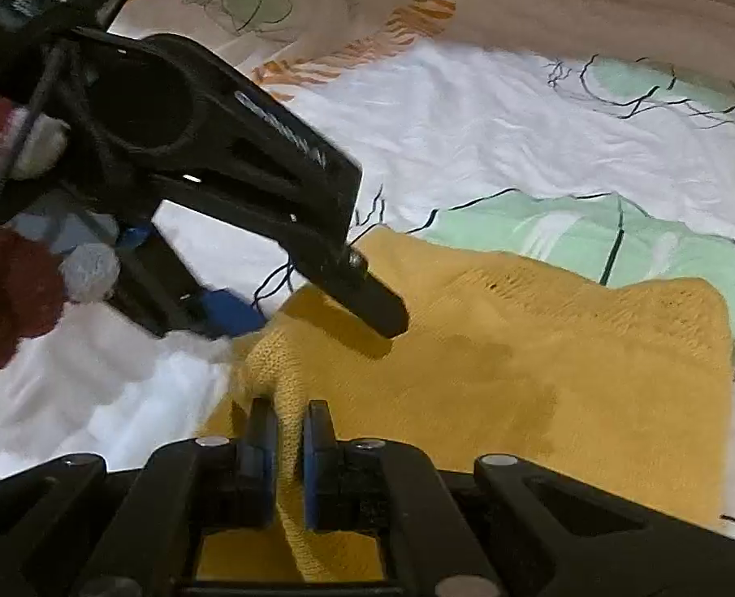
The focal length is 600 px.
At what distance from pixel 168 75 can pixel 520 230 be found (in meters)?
0.258

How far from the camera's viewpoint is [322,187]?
0.547 feet

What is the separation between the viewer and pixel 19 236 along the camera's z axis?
0.138 meters

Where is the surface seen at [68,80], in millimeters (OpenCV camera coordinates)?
(-80, -59, 142)

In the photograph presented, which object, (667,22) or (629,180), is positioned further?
(667,22)

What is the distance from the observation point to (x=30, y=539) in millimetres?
59

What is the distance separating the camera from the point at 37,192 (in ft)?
0.476

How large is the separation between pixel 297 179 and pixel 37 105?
0.244 ft

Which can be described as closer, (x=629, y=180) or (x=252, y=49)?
(x=629, y=180)

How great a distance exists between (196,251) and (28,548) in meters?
0.308

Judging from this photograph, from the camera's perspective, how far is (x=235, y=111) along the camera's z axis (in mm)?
152

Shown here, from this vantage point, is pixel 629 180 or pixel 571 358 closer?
pixel 571 358

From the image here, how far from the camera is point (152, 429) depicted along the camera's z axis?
23.0 cm

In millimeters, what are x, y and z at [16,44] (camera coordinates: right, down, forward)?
(-94, -69, 134)

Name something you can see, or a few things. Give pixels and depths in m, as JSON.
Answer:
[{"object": "bed sheet", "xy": [568, 133], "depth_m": 0.523}]

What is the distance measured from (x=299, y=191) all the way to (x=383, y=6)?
34.34 inches

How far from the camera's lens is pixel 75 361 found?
261mm

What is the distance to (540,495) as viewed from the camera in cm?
8.3
